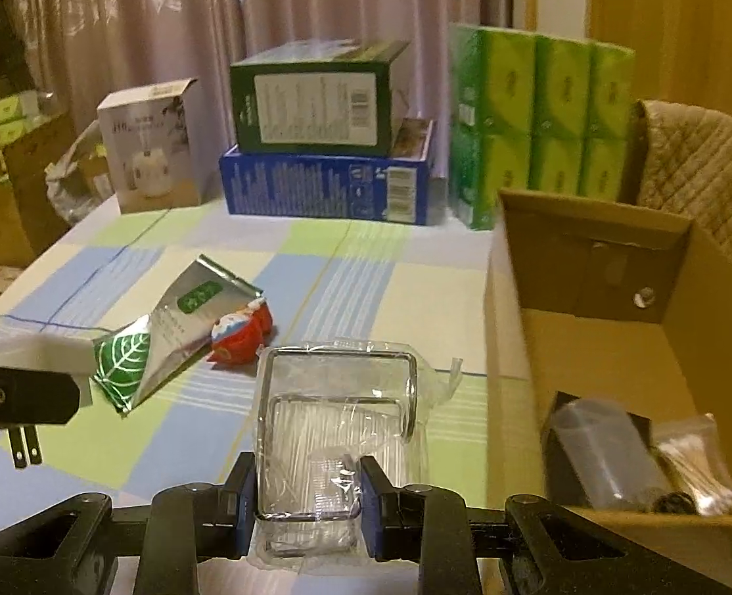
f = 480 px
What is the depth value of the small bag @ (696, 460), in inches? 12.0 inches, roughly.
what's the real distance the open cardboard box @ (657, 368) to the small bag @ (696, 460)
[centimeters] It's about 13.6 centimeters.
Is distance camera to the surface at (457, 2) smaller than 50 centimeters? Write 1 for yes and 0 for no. 0
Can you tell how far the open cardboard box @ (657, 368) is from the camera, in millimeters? It's 426 millimeters away.
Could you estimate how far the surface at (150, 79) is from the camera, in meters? 1.565 meters, roughly.
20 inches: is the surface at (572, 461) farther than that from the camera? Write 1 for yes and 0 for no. 0
